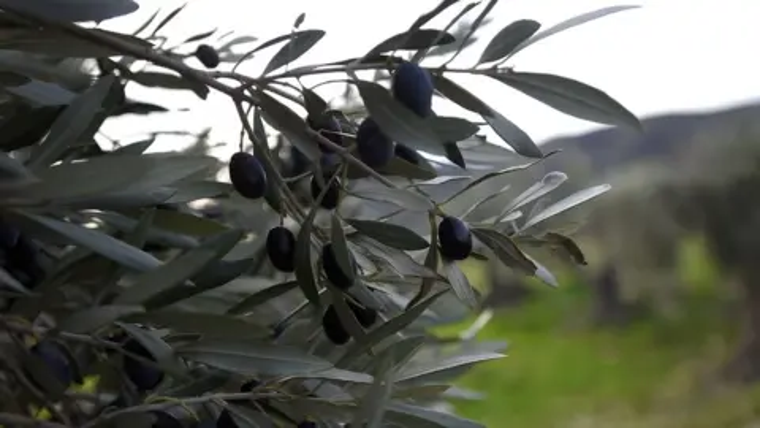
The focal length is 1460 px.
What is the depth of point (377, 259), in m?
0.596
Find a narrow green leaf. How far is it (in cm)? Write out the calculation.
Pixel: (254, 357)
Edges: (178, 349), (331, 366)
Span in the image = √((331 - 178)² + (366 - 349)²) = 154 px
True span ≈ 5.9 cm
Distance from the camera = focal length × true span / span in the image = 1460 × 5.9 / 154 = 55.9 cm
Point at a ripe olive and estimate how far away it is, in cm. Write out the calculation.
Pixel: (414, 87)
Edges: (401, 64), (426, 116)
Span in the image = √((426 - 401)² + (116 - 64)²) = 58 px
True span ≈ 2.0 cm
Distance from the camera = focal length × true span / span in the image = 1460 × 2.0 / 58 = 50.3 cm
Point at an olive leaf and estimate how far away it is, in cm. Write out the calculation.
Pixel: (570, 97)
Edges: (491, 75), (640, 122)
Span in the image = √((640 - 491)² + (122 - 75)²) = 156 px
True span ≈ 6.0 cm
Distance from the camera = focal length × true span / span in the image = 1460 × 6.0 / 156 = 56.2 cm
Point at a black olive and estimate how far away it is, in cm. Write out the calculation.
Pixel: (374, 145)
Edges: (364, 119), (382, 167)
Span in the image = √((382 - 364)² + (167 - 119)²) = 51 px
True span ≈ 1.8 cm
Distance from the camera = focal length × true span / span in the image = 1460 × 1.8 / 51 = 51.5 cm
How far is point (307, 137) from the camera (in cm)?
56.0
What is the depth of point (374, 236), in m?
0.589
